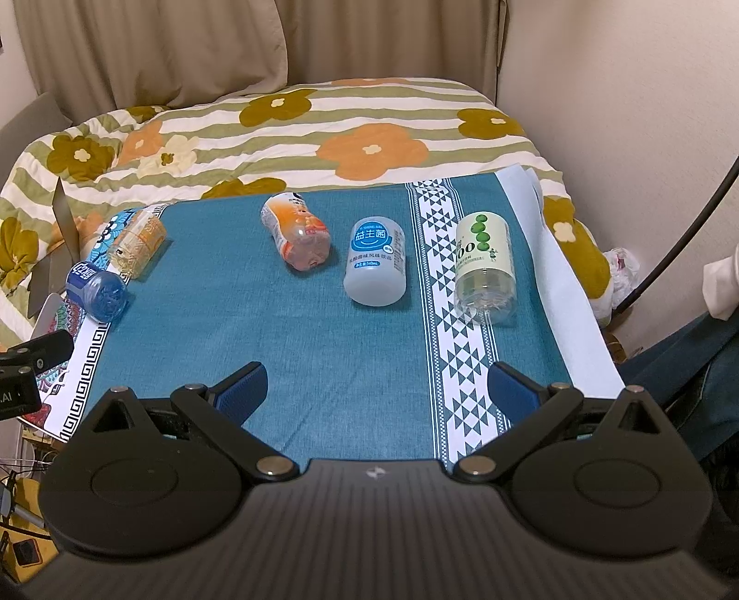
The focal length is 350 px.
What would you say the width of the orange-printed crinkled cup at pixel (298, 236) is, in centimeters? Roughly is fine. Just the number.
=> 5
Guess how far the orange label at pixel (137, 241) is from the lens. Use centimeters. Roughly is fine. Just the number.
=> 37
How far does the camera sit from the blue round logo at pixel (371, 235), in centimeters? Roughly is fine. Just the number.
=> 34
Please give distance of the pale green label at pixel (485, 262) from the orange label at pixel (137, 241). Use centimeters. Roughly is fine. Just the number.
=> 42
